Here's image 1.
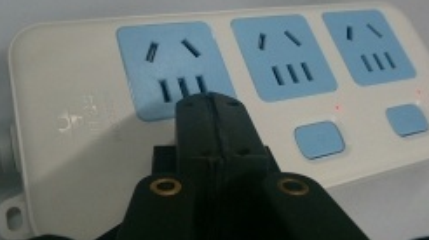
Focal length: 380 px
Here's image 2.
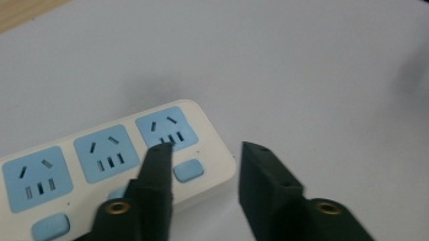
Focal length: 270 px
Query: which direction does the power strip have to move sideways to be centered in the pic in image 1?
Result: Left.
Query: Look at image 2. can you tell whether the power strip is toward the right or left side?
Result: Left.
